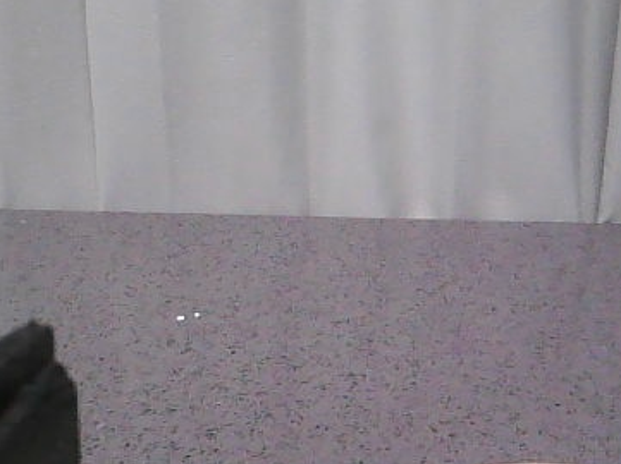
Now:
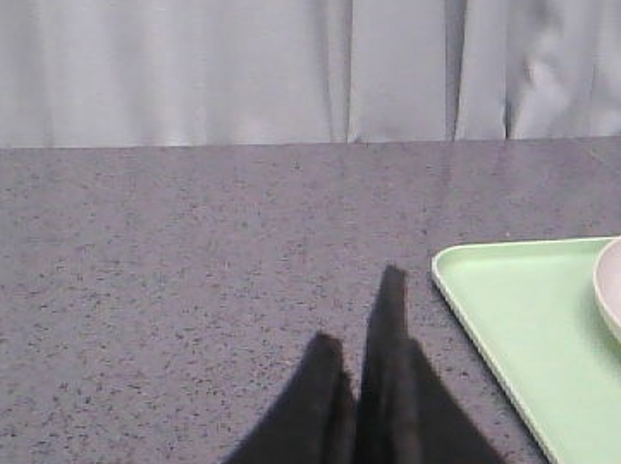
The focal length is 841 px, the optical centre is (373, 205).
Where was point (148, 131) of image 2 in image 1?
[397, 203]
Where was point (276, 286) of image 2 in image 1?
[530, 381]
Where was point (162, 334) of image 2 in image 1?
[417, 424]
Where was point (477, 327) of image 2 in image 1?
out of view
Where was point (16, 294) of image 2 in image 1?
[279, 367]
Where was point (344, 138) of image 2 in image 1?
[594, 218]
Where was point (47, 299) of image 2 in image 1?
[307, 375]
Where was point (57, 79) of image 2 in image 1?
[318, 152]
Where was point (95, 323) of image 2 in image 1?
[352, 406]
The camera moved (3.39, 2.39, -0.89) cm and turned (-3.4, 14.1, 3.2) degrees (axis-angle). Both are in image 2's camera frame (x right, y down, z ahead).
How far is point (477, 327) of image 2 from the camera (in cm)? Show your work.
Same point in image 1: out of view, so can't triangulate
Depth ≈ 51.4 cm
